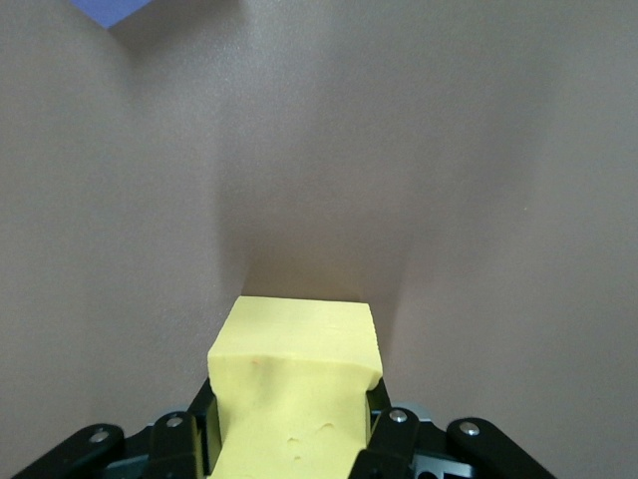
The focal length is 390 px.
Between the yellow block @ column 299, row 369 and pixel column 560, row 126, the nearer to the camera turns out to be the yellow block @ column 299, row 369.
